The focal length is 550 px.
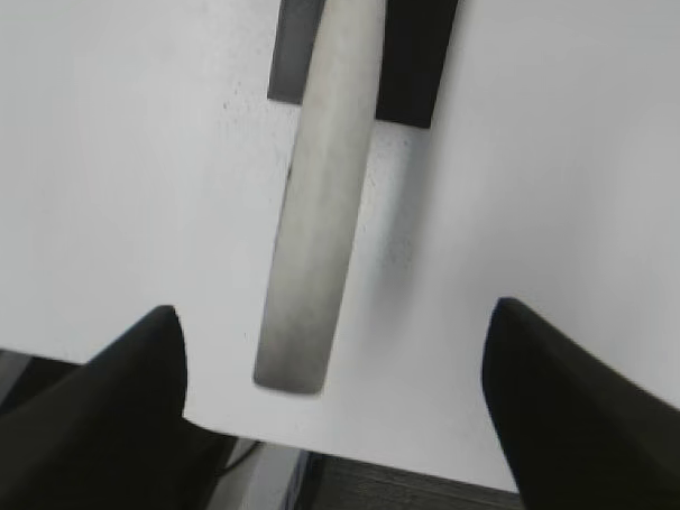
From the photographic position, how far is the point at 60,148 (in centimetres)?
27.1

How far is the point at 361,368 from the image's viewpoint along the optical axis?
11.62 inches

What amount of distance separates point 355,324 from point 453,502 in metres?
1.099

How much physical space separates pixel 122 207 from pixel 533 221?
0.204m

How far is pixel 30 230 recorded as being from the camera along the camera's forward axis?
0.927 ft

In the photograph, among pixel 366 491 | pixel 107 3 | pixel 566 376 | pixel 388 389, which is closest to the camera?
pixel 566 376

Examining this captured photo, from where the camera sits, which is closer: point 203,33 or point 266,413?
point 203,33

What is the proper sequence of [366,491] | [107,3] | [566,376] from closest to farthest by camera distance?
[566,376] → [107,3] → [366,491]

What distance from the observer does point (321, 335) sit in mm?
133

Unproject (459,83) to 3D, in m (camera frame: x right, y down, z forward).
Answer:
(0.056, -0.080, 0.253)

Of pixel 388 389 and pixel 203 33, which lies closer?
pixel 203 33

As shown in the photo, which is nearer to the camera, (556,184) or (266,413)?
(556,184)

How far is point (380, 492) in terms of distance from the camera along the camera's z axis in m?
1.245

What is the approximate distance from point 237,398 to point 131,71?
0.577ft

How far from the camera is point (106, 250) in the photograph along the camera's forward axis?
284mm

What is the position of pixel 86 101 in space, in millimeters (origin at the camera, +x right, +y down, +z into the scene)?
(-121, -74, 264)

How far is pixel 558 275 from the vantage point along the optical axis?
276mm

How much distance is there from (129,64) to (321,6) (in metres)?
0.095

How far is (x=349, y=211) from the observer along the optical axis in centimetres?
12.7

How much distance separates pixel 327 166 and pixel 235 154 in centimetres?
15.6

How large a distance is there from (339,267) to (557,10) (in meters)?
0.186

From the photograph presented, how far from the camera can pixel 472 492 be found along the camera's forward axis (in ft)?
4.007

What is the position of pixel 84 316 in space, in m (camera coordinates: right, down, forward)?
(-0.134, 0.032, 0.294)
